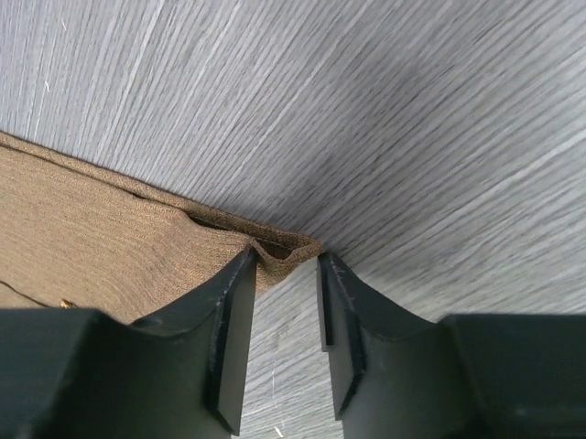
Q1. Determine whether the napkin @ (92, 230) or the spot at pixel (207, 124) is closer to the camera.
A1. the spot at pixel (207, 124)

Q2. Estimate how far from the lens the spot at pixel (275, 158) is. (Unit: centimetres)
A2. 14.3cm

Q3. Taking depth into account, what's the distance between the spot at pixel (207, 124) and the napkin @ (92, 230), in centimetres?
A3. 12.4cm

